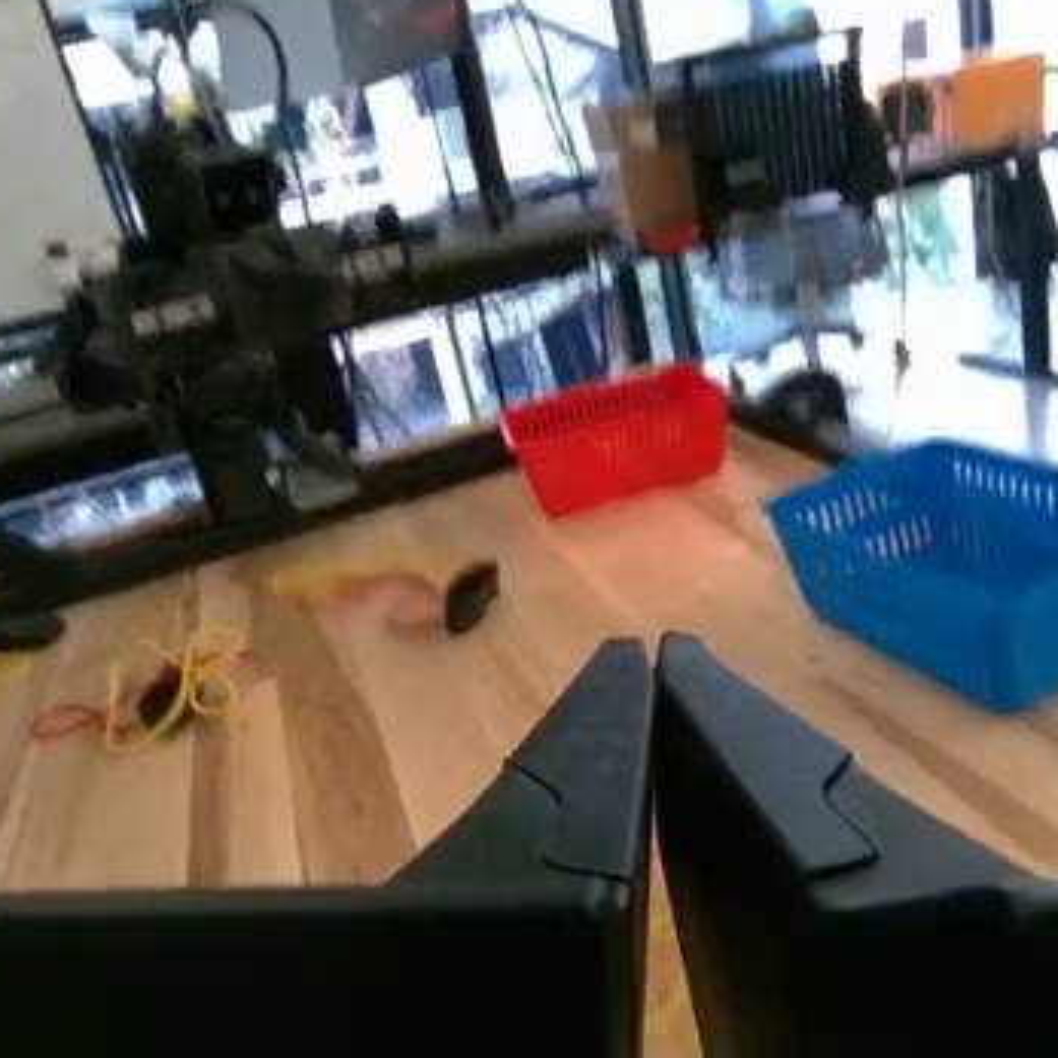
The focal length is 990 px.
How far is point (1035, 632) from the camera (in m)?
0.349
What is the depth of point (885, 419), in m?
3.178
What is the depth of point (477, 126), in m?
1.209
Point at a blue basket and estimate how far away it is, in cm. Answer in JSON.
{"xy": [995, 565], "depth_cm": 47.1}
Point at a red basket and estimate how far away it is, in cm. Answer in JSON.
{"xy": [617, 437], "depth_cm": 64.6}
